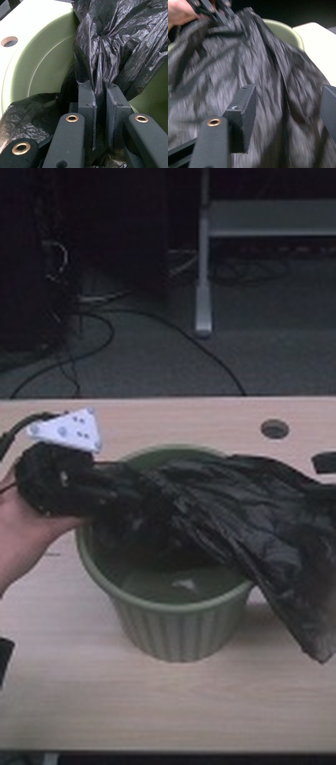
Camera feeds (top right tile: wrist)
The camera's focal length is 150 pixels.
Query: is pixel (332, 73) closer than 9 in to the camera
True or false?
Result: false
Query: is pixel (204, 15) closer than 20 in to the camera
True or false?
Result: true
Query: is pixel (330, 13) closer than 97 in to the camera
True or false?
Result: true
